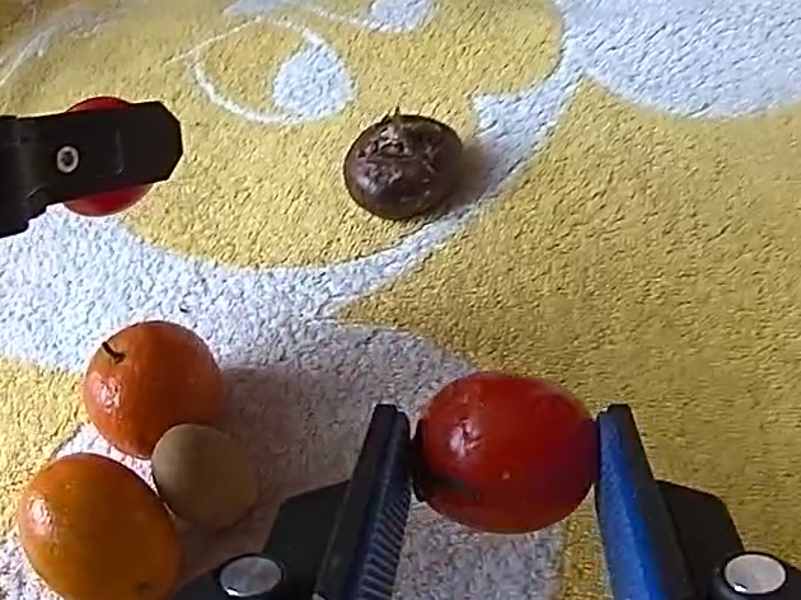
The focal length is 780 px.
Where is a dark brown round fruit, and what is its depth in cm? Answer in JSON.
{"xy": [401, 167], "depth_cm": 25.6}
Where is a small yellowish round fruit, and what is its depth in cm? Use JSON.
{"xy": [202, 470], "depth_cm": 17.4}
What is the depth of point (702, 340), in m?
0.211
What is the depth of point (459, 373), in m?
0.215
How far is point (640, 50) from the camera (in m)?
0.323
